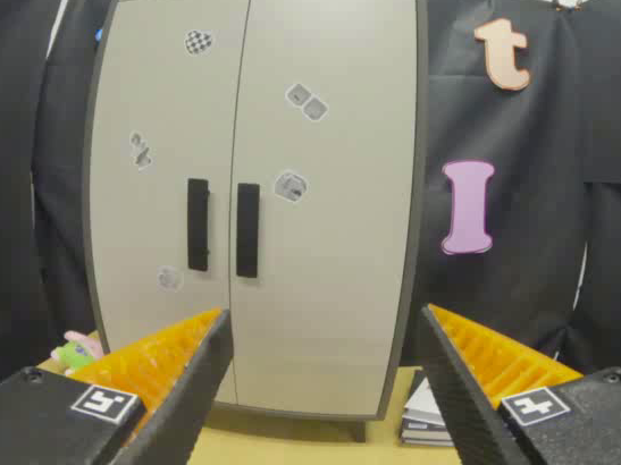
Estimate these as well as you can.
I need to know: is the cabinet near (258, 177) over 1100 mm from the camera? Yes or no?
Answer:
no
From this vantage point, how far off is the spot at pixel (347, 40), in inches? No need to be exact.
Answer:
Roughly 17 in from the viewpoint.
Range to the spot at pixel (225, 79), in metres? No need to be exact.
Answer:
The spot at pixel (225, 79) sits about 0.47 m away.
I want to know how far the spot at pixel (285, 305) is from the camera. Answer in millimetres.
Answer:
It's roughly 536 mm from the lens.
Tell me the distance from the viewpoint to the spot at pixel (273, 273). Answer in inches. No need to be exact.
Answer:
About 21 in from the camera.
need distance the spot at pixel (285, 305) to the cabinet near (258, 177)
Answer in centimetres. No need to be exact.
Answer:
I get 22 cm.
